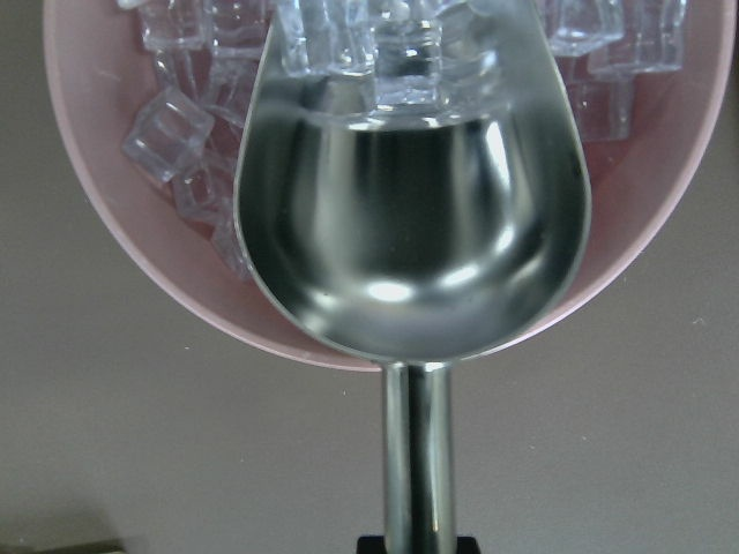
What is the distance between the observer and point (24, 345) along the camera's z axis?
27.3 centimetres

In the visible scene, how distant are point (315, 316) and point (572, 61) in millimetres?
130

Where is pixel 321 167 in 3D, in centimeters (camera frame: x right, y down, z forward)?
(-1.4, -3.0, 15.1)

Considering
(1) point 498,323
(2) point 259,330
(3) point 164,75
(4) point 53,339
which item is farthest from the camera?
(4) point 53,339

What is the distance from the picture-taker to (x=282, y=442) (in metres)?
0.27

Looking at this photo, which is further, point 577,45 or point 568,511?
point 568,511

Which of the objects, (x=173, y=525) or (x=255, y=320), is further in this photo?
(x=173, y=525)

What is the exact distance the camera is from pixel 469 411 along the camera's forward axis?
26.0cm

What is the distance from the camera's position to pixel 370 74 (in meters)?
0.15

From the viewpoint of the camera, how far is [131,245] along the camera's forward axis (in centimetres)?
17.2

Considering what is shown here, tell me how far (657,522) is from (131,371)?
0.27m

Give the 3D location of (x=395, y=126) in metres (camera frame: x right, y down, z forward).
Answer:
(0.007, -0.042, 0.151)

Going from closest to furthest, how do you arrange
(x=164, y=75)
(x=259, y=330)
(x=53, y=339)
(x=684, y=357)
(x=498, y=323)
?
(x=498, y=323) → (x=259, y=330) → (x=164, y=75) → (x=684, y=357) → (x=53, y=339)

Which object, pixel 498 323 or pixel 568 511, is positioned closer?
pixel 498 323

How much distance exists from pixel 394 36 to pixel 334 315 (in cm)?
8.4

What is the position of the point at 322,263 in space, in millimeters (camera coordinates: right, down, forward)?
(-13, -3, 146)

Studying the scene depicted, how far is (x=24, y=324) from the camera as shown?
0.891ft

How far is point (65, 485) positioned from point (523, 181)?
27.6cm

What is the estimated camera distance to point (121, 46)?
0.617ft

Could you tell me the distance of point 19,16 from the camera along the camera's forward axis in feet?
0.84

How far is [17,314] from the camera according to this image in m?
0.27

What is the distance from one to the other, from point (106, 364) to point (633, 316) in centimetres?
25.9

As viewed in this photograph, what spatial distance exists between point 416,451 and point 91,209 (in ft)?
0.72
